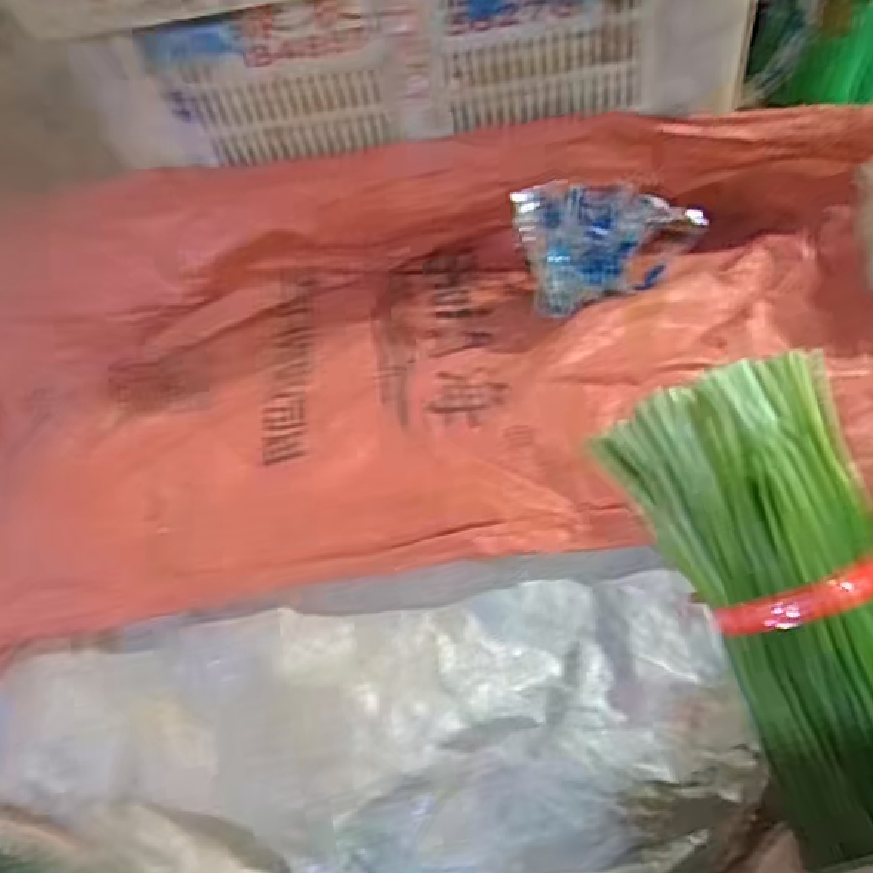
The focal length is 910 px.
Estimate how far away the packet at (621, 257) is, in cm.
79.2
